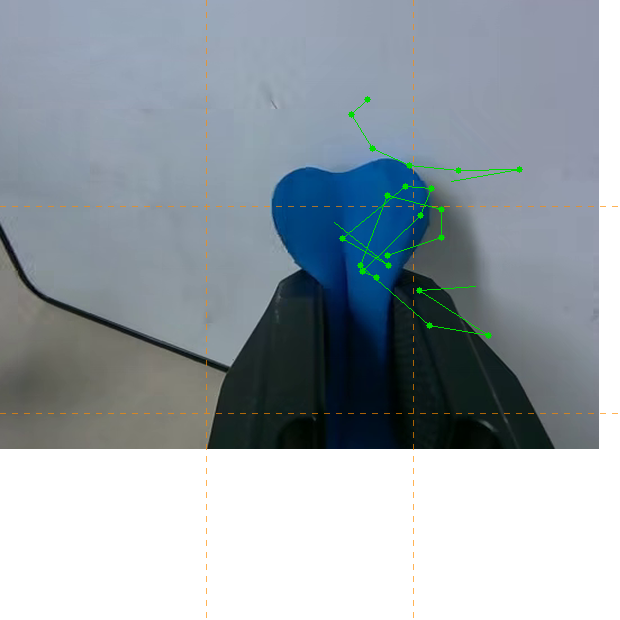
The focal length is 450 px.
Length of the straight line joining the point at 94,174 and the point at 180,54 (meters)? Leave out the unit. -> 0.050
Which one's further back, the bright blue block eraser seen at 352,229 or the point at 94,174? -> point at 94,174
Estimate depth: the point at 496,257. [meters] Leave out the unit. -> 0.095
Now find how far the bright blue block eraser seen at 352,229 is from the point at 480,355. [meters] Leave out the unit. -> 0.034
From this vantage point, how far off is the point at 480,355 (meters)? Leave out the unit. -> 0.068
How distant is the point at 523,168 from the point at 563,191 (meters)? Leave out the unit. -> 0.009
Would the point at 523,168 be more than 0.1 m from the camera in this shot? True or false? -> False.
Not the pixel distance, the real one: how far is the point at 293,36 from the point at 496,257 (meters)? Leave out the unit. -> 0.063
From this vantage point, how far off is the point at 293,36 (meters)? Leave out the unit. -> 0.089
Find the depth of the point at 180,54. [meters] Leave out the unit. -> 0.100
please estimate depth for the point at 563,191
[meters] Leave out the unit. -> 0.084
